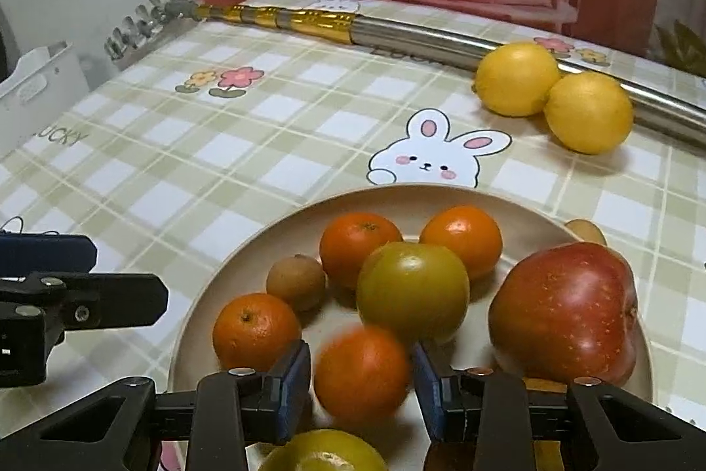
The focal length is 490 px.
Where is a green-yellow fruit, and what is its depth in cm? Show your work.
Position in the image: (413, 292)
Edge pixels: (357, 285), (469, 301)
Apparent span = √((469 − 357)² + (301 − 285)²) = 113 px
Real span ≈ 4.5 cm
Depth = focal length × real span / apparent span = 490 × 4.5 / 113 = 19.5 cm
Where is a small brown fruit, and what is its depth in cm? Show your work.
Position in the image: (296, 279)
Edge pixels: (276, 262), (323, 304)
Apparent span = √((323 − 276)² + (304 − 262)²) = 63 px
Real span ≈ 2.9 cm
Depth = focal length × real span / apparent span = 490 × 2.9 / 63 = 22.6 cm
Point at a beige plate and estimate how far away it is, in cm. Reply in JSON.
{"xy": [227, 275], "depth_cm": 22.2}
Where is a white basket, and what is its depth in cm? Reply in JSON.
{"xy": [24, 98], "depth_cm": 93.4}
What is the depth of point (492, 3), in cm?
64.9
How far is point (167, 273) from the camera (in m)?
0.260
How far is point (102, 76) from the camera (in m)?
1.267
